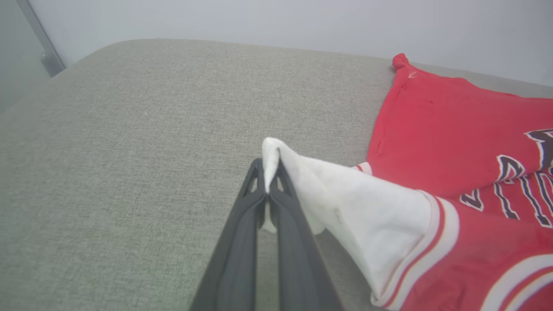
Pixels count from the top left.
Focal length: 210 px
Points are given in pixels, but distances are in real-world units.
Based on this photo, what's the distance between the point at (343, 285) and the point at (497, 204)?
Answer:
approx. 15.9 cm
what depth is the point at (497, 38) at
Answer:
approx. 50.8 cm
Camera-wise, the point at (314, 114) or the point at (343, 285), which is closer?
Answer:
the point at (343, 285)
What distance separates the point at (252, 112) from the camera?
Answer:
approx. 23.2 cm
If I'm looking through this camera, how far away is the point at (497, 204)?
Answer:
approx. 17.2 cm
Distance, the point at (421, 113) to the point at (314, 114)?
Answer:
approx. 13.5 cm
